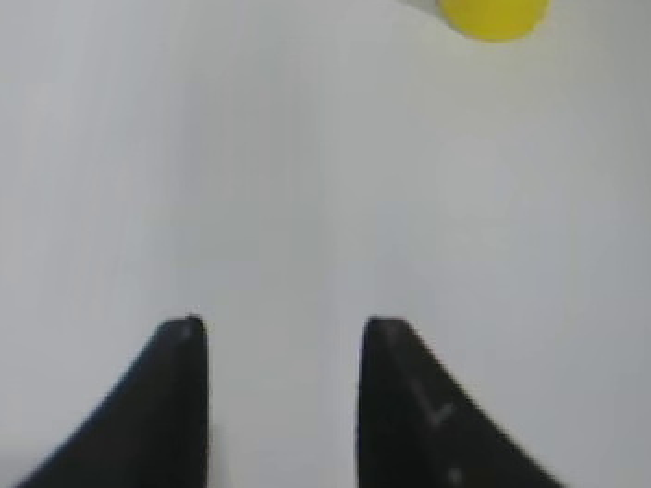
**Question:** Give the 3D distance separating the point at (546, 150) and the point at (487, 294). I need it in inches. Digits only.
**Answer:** 2.9

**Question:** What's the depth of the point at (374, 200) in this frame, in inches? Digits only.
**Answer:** 13.9

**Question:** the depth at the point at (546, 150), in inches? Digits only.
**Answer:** 14.5

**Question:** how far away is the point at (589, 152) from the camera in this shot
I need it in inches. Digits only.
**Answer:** 14.4

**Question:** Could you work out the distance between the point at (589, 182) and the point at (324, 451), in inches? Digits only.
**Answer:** 5.8

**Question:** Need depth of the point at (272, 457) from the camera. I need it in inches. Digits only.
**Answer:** 11.6

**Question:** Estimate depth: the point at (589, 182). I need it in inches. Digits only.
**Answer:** 14.1

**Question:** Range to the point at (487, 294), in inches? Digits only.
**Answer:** 12.9

